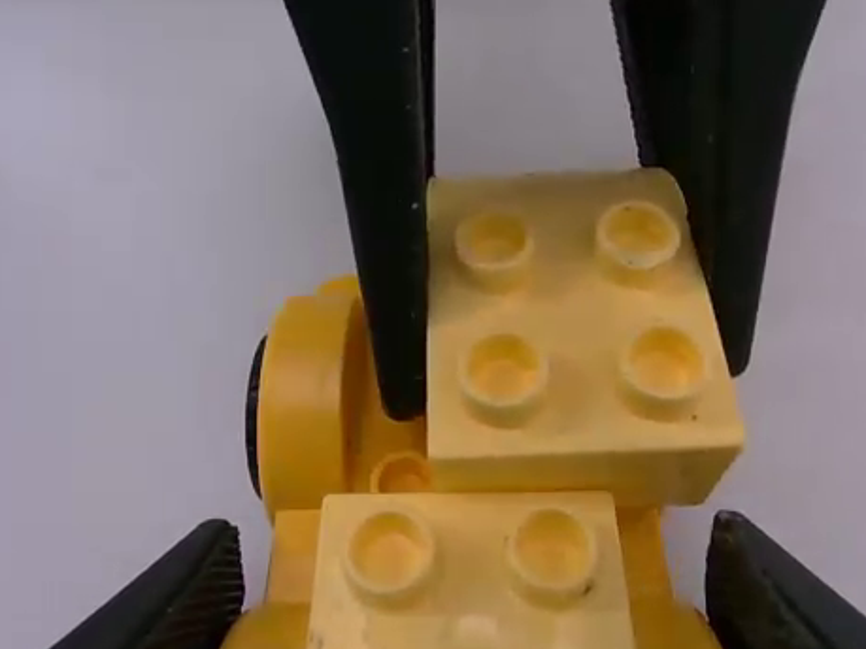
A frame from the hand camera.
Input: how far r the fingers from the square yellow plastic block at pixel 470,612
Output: ~2.3 cm.
